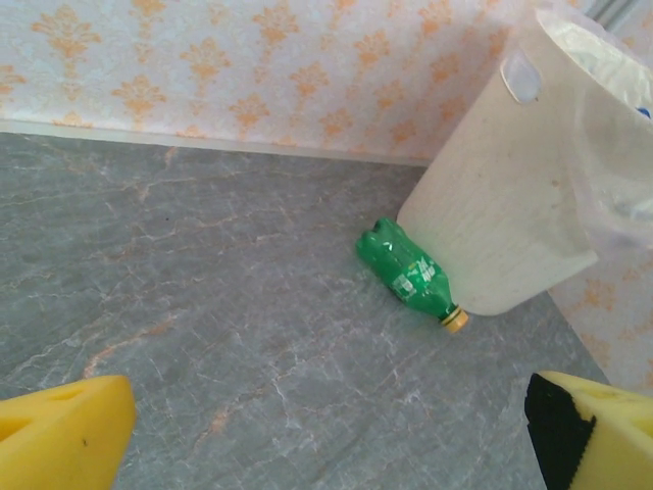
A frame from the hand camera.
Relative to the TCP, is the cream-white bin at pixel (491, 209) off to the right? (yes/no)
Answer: Yes.
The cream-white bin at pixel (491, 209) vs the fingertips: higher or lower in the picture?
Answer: Higher.
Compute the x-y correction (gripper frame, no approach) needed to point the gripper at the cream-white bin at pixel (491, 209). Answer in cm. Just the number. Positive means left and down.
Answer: [-17.9, 8.3]
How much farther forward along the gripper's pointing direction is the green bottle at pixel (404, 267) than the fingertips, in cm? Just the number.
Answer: 34.7
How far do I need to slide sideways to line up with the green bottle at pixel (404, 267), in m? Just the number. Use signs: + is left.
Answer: -0.091
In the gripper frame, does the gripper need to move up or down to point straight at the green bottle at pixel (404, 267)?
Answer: down
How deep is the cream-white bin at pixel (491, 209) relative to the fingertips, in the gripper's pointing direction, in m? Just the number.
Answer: 0.345
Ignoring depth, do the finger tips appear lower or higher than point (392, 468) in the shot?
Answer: Higher.
